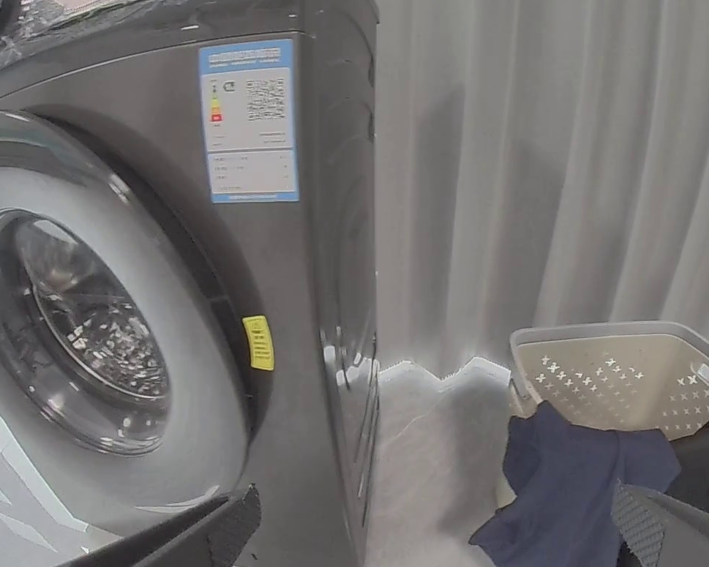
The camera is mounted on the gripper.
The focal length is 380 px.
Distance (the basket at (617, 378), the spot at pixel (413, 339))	54.0 centimeters.
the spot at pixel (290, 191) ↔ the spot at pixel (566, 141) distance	67.9 centimeters.
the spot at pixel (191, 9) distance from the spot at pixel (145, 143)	10.3 centimeters.
